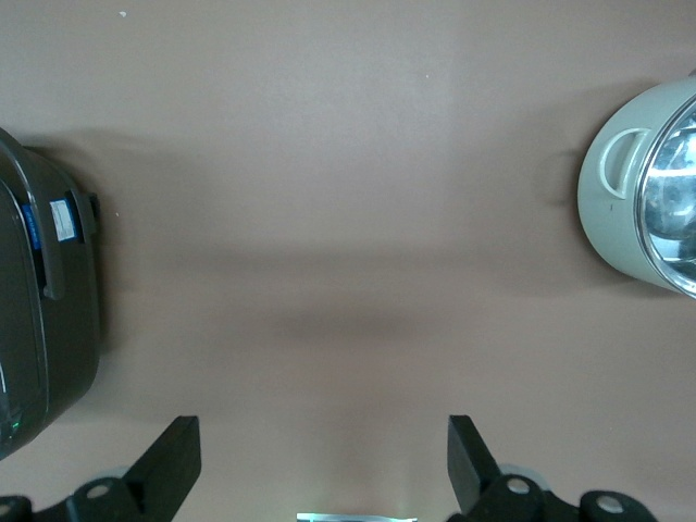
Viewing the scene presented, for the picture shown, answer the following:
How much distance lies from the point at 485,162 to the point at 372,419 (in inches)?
15.61

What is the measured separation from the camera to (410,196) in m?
0.552

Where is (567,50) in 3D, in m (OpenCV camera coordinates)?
(0.264, -0.263, 0.510)

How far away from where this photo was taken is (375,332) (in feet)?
1.950

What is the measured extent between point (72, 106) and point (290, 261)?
0.339 meters

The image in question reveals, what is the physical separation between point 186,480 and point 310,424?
0.514 m

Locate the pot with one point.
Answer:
(609, 207)

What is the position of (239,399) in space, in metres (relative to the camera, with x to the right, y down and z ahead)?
(-0.165, 0.198, 0.621)

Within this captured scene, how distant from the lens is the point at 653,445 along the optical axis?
629mm

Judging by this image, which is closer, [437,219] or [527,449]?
[437,219]

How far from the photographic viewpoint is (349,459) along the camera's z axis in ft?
2.102

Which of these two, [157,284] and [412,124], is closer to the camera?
[412,124]

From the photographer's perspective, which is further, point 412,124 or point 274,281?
point 274,281

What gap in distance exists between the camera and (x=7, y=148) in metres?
0.415

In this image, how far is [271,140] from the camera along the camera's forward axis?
0.538 meters

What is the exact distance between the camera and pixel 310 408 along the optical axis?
2.042 feet

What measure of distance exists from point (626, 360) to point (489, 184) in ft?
1.076

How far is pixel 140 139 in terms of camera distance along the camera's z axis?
539 mm
